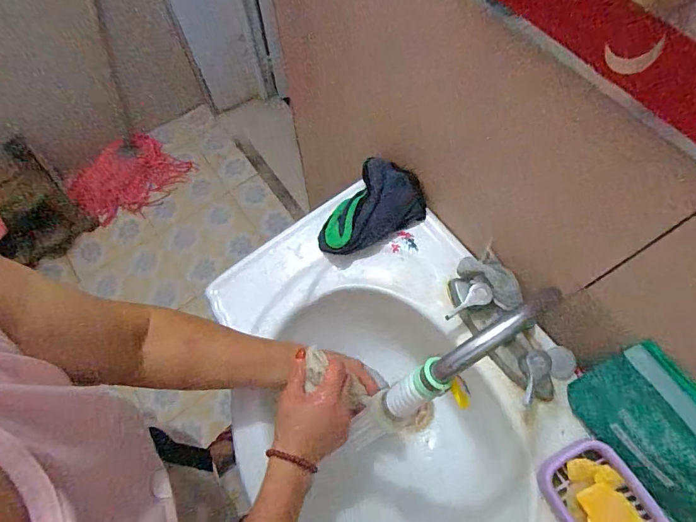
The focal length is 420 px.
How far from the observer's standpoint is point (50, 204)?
138.2cm

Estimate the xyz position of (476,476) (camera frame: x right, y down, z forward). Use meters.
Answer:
(0.181, 0.305, 0.591)

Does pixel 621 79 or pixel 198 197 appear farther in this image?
pixel 198 197

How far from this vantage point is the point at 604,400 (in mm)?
462

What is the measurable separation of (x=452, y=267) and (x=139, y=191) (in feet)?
4.410

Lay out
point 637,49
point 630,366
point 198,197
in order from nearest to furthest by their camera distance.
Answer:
point 637,49 → point 630,366 → point 198,197

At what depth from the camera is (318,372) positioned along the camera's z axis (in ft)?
1.473

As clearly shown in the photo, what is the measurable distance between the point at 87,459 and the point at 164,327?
0.163 m

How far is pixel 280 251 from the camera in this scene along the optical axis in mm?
611

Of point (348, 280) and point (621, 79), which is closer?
point (621, 79)

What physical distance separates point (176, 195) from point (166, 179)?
0.242 feet

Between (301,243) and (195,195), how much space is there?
1106 mm

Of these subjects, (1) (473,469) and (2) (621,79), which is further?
(1) (473,469)

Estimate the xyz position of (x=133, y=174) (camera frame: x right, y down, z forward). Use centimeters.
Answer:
(-79.3, -31.8, 154.5)

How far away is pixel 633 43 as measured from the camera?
258 mm

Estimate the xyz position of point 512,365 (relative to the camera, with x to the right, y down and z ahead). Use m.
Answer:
(0.204, 0.130, 0.517)

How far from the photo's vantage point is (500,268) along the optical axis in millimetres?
536

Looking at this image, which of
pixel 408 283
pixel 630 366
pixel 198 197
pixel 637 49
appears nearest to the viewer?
pixel 637 49

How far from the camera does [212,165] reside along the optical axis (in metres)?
1.603

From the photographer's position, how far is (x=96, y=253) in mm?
1429

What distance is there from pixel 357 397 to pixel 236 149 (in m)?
1.346

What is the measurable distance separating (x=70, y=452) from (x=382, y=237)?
0.447 metres

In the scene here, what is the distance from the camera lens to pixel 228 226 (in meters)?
1.553
